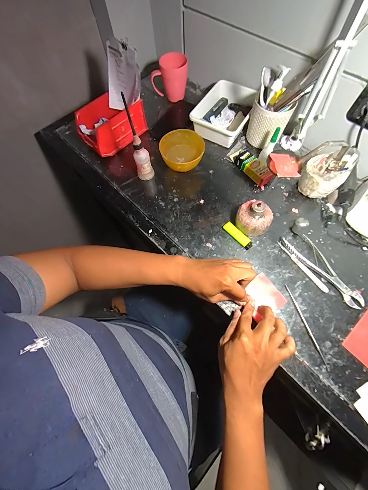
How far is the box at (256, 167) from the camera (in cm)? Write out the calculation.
Opposite edges: (237, 154), (269, 182)
Actual size ~ 11.0 cm
Size in the image = sqrt((269 - 237)**2 + (182 - 154)**2) = 43 px
Focal length ~ 210 px
Distance = focal length * actual size / size in the image = 210 * 11.0 / 43 = 53.7 cm
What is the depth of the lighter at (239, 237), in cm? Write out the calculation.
Opposite edges: (224, 224), (251, 247)
Actual size ~ 8.1 cm
Size in the image = sqrt((251 - 224)**2 + (247 - 224)**2) = 35 px
Distance = focal length * actual size / size in the image = 210 * 8.1 / 35 = 48.6 cm
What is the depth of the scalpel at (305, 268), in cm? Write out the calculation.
Opposite edges: (277, 241), (328, 292)
Actual size ~ 15.6 cm
Size in the image = sqrt((328 - 277)**2 + (292 - 241)**2) = 72 px
Distance = focal length * actual size / size in the image = 210 * 15.6 / 72 = 45.5 cm
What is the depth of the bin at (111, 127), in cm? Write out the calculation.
Opposite edges: (82, 139), (142, 101)
Actual size ~ 19.9 cm
Size in the image = sqrt((142 - 82)**2 + (139 - 101)**2) = 71 px
Distance = focal length * actual size / size in the image = 210 * 19.9 / 71 = 58.9 cm
